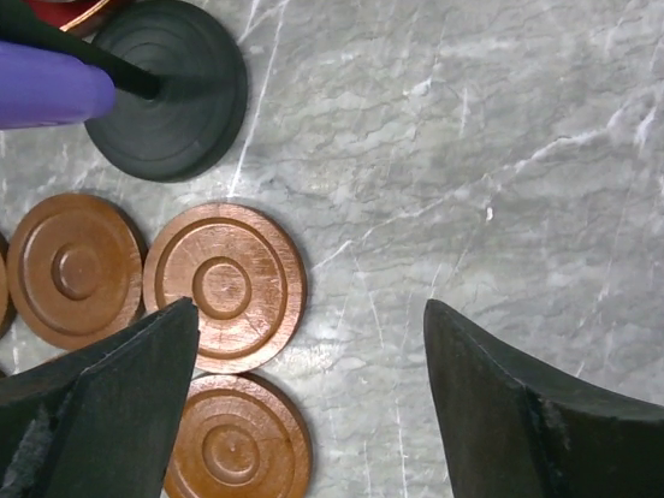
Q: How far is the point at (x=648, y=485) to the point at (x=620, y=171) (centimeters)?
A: The distance is about 25.3 centimeters.
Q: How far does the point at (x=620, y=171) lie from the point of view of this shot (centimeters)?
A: It's about 25.9 centimeters away.
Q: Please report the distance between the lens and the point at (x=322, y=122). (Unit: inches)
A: Depth: 11.4 inches.
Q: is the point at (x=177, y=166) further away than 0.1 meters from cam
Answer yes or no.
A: Yes
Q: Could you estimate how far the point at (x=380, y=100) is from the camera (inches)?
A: Its depth is about 11.1 inches.
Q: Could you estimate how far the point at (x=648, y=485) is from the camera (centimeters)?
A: Its depth is about 5.0 centimeters.
